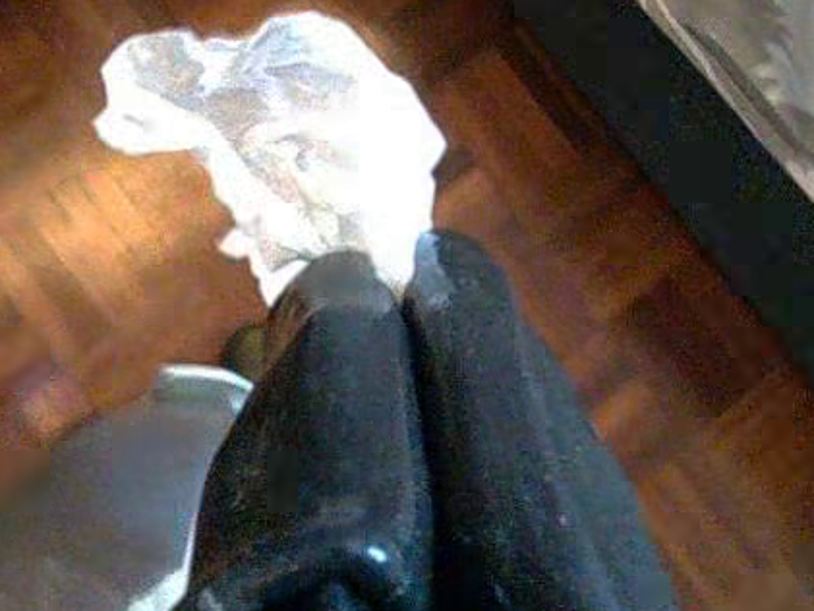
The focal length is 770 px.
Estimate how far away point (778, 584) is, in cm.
65.5
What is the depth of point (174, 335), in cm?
60.9
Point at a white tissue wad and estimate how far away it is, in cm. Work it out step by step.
Position in the image: (318, 145)
Edges: (225, 203), (373, 53)
Apparent size = √((373 − 225)² + (203 − 53)²) = 211 px
True size ≈ 3.0 cm
Depth = focal length × true size ÷ apparent size = 770 × 3.0 ÷ 211 = 10.9 cm
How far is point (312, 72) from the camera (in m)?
0.110
